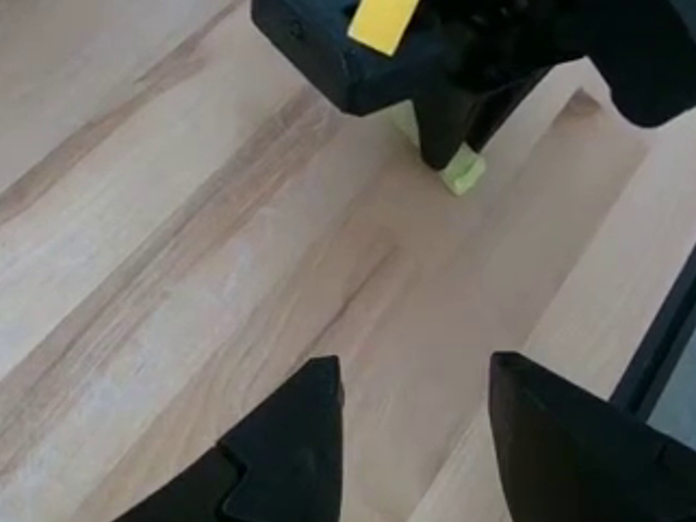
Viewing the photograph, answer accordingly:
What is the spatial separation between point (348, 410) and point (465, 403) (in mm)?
49

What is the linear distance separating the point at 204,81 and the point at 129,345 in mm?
111

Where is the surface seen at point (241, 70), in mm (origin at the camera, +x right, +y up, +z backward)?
(-44, 79, -291)

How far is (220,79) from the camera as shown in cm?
28.7

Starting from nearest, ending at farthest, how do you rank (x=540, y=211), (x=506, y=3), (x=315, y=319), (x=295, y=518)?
(x=295, y=518) < (x=506, y=3) < (x=315, y=319) < (x=540, y=211)

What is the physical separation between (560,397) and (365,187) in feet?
0.694

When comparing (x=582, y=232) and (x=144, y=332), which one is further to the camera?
(x=582, y=232)

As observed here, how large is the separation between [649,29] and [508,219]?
133 mm

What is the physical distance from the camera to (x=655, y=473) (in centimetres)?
6.7

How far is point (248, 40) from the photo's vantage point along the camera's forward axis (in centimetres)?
29.6

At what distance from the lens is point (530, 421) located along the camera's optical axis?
0.088 meters

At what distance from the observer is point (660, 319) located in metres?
0.320

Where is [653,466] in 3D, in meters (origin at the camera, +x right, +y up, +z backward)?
(0.030, -0.020, -0.069)

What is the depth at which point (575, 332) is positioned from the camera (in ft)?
0.995

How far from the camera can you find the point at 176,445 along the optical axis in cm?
24.2

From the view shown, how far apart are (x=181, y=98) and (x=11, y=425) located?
13.6 cm

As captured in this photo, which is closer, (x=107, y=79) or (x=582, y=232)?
(x=107, y=79)

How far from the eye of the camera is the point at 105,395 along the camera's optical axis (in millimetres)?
240

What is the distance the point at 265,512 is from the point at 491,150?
27.6 cm

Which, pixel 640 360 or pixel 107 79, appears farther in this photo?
pixel 640 360

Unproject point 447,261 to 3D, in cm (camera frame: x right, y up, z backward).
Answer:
(4.2, 0.0, -29.5)

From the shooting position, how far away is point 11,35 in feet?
0.872

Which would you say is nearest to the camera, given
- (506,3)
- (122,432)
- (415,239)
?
(506,3)
